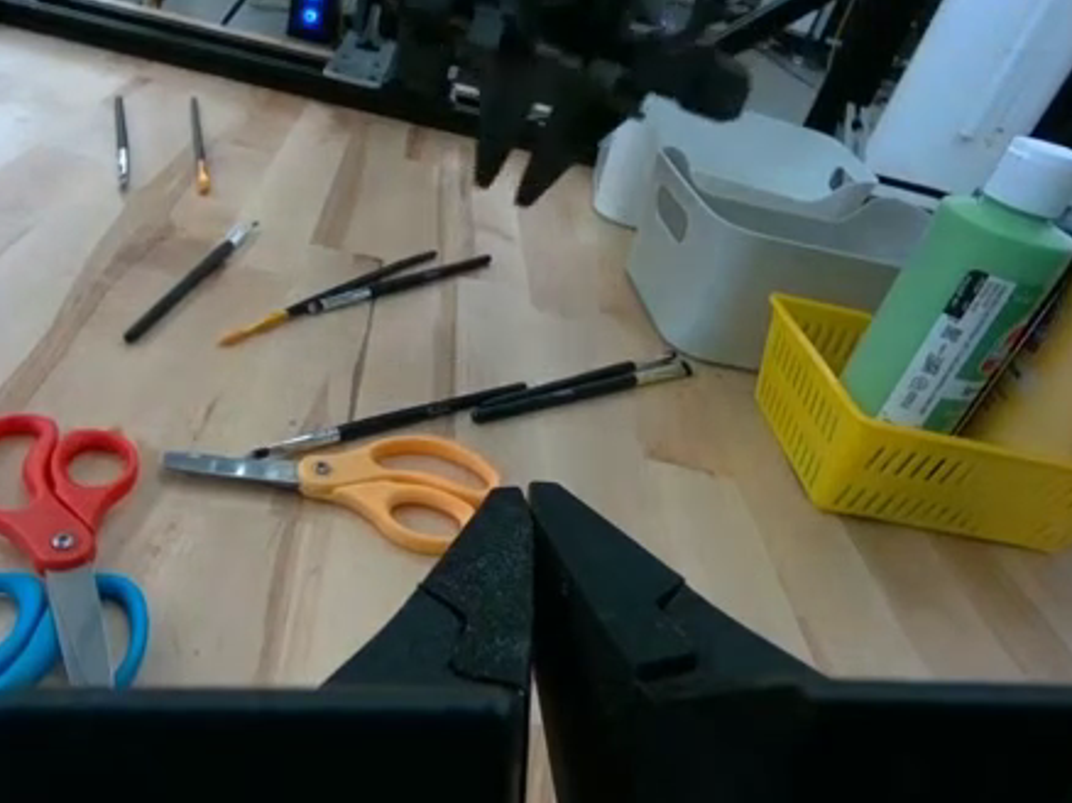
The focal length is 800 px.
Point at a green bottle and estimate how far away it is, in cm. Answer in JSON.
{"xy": [992, 258], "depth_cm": 29.5}
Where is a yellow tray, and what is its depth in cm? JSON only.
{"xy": [943, 483], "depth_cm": 33.2}
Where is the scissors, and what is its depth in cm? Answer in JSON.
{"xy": [346, 478], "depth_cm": 29.0}
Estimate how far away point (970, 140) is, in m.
2.495
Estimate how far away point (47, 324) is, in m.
0.336
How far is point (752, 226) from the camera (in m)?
0.538
